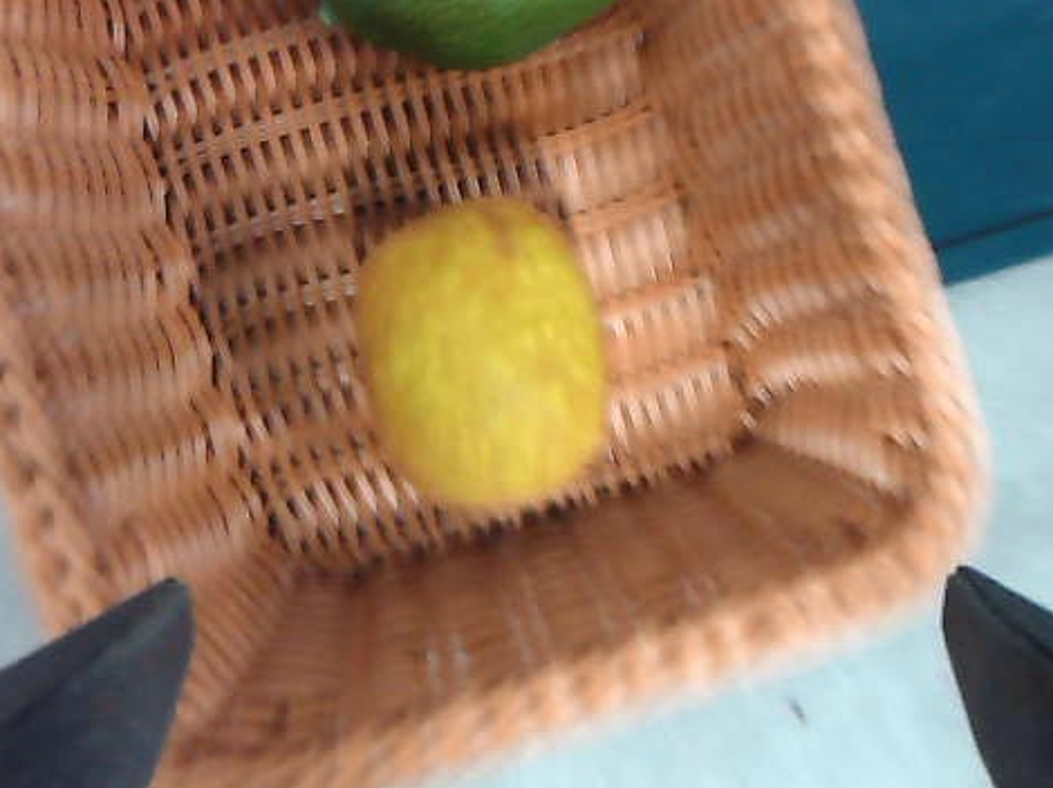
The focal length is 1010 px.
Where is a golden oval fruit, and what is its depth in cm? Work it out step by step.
Position in the image: (485, 354)
Edge pixels: (446, 206), (521, 508)
Size in the image = √((521 − 446)² + (508 − 206)²) = 311 px
Real size ≈ 7.0 cm
Distance = focal length × real size ÷ size in the image = 1010 × 7.0 ÷ 311 = 22.7 cm
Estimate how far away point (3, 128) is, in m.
0.22
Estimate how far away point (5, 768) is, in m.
0.09
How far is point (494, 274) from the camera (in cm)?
22.2
